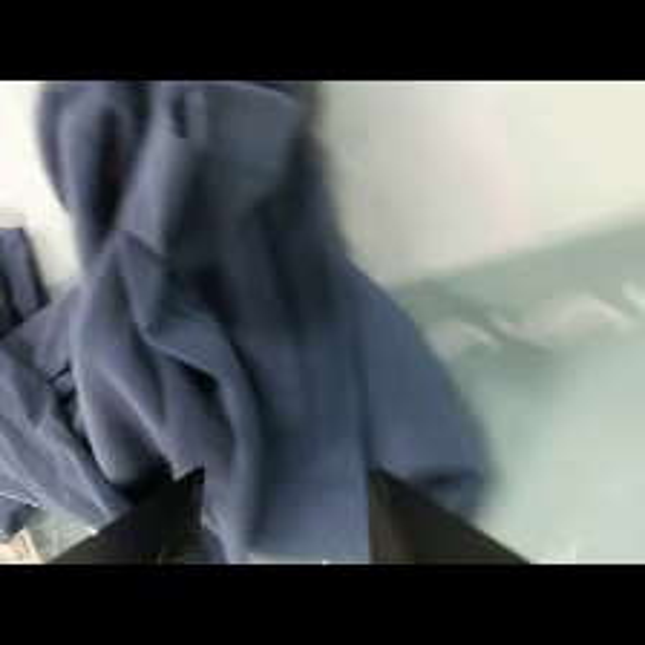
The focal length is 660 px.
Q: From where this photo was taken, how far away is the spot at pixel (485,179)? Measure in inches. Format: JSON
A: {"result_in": 6.7}
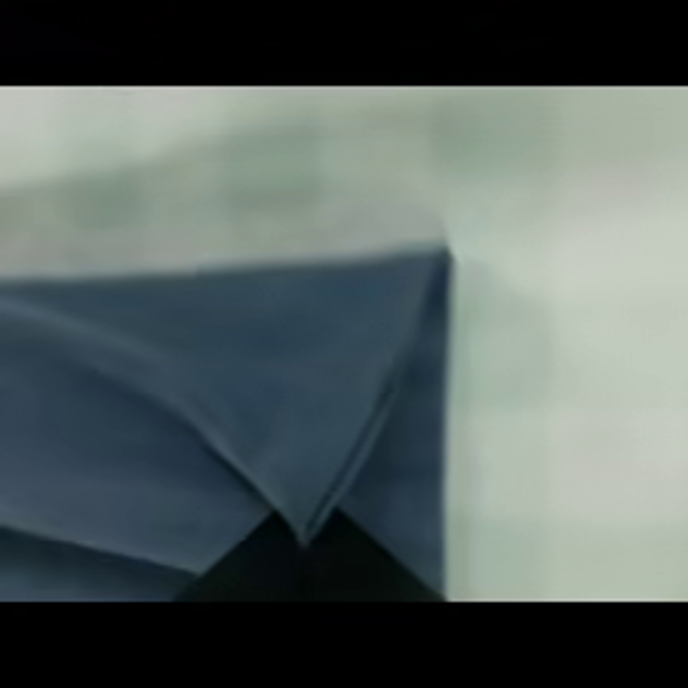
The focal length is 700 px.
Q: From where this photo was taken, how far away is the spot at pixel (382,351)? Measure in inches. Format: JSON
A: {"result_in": 10.0}
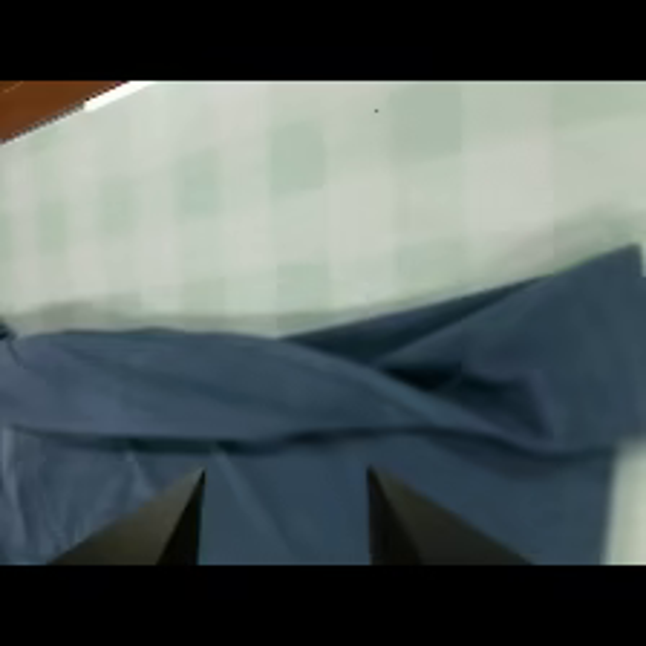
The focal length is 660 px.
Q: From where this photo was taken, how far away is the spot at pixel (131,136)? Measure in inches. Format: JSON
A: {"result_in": 17.9}
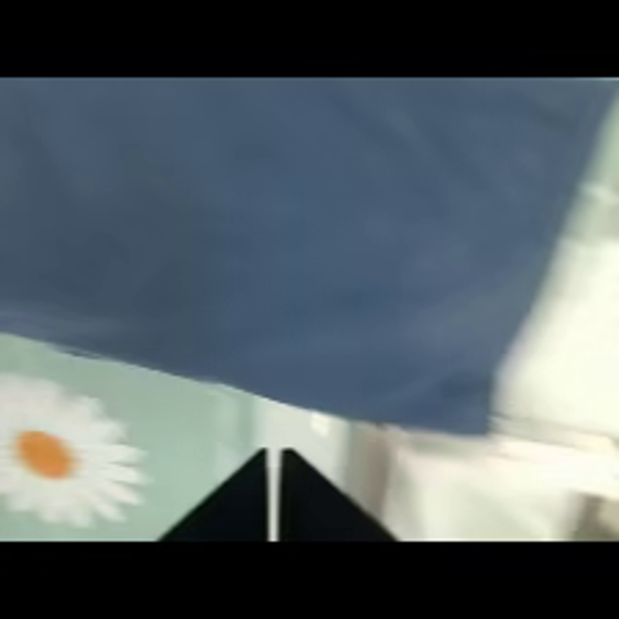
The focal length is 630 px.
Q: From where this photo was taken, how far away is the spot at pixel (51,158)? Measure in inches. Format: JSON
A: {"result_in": 12.7}
